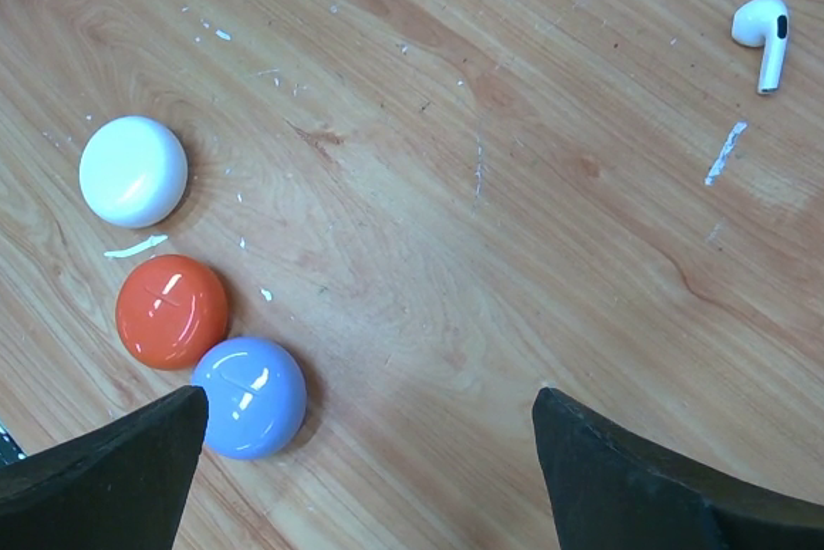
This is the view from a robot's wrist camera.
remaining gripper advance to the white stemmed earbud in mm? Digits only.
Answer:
124
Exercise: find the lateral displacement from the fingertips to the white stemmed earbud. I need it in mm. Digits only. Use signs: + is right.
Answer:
+138
